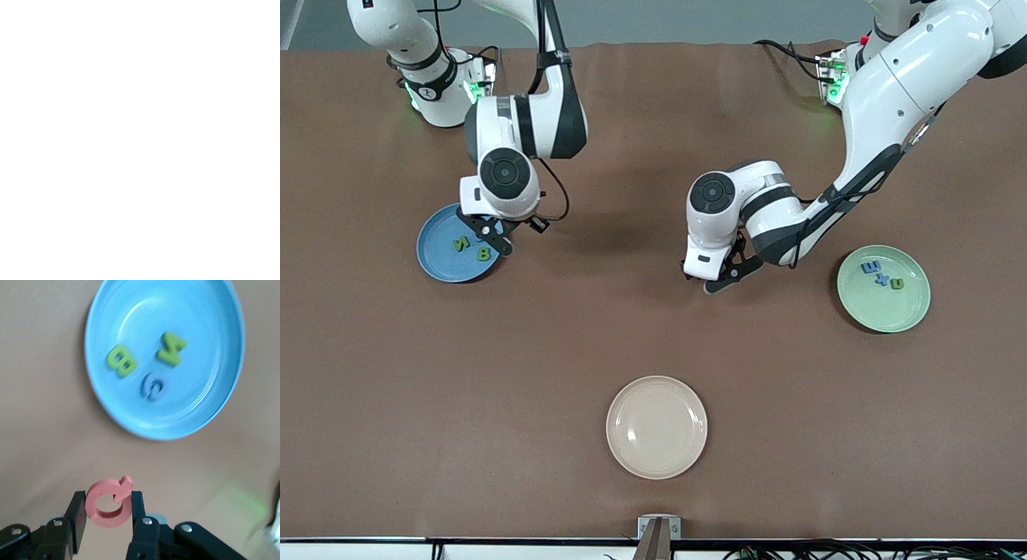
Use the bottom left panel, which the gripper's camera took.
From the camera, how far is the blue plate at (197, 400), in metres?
0.290m
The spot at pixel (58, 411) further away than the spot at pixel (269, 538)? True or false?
false
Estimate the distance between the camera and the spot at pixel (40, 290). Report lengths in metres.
0.199m
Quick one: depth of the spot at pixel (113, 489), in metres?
0.145m
